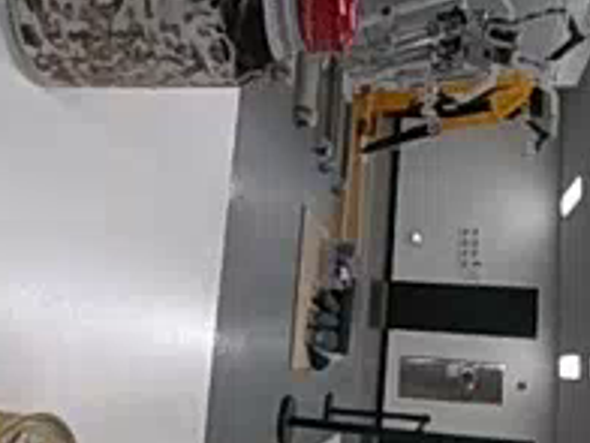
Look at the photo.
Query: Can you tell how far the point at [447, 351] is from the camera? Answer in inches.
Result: 394.0
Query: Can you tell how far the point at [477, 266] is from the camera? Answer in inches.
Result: 396.9
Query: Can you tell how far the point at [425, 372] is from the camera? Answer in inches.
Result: 395.2
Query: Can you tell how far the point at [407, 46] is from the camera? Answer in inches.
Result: 153.5
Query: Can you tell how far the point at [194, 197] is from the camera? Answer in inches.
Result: 18.7
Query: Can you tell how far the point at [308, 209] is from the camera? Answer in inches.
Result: 181.9
